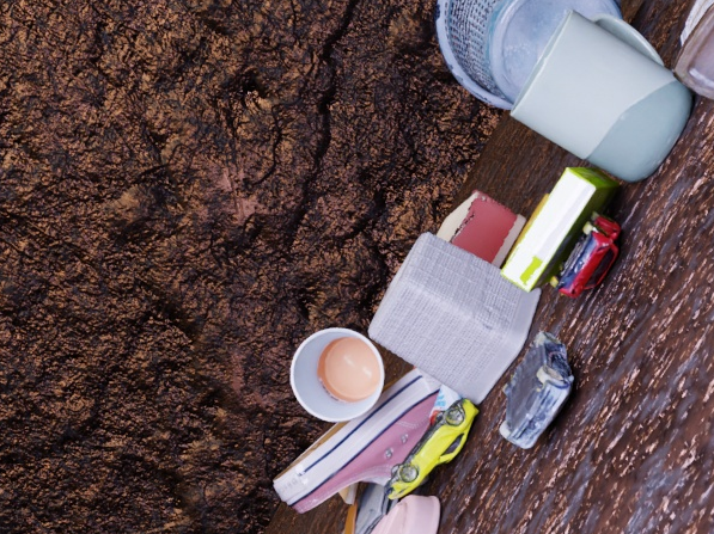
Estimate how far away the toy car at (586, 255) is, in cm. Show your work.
Opposite edges: (614, 220), (567, 296)
True size: about 6.0 cm
Size in the image = sqrt((614 - 567)^2 + (296 - 220)^2) = 89 px
Focal length: about 1100 px
Depth = focal length * true size / size in the image = 1100 * 6.0 / 89 = 74.2 cm
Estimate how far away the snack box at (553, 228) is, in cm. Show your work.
Opposite edges: (598, 170), (513, 283)
True size: about 10.3 cm
Size in the image = sqrt((598 - 513)^2 + (283 - 170)^2) = 141 px
Depth = focal length * true size / size in the image = 1100 * 10.3 / 141 = 80.4 cm
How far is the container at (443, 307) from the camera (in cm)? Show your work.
Opposite edges: (390, 281), (519, 352)
True size: about 12.5 cm
Size in the image = sqrt((519 - 390)^2 + (352 - 281)^2) = 147 px
Depth = focal length * true size / size in the image = 1100 * 12.5 / 147 = 93.5 cm
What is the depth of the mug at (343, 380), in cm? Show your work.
Opposite edges: (289, 374), (384, 374)
True size: about 8.4 cm
Size in the image = 384 - 289 = 95 px
Depth = focal length * true size / size in the image = 1100 * 8.4 / 95 = 97.3 cm
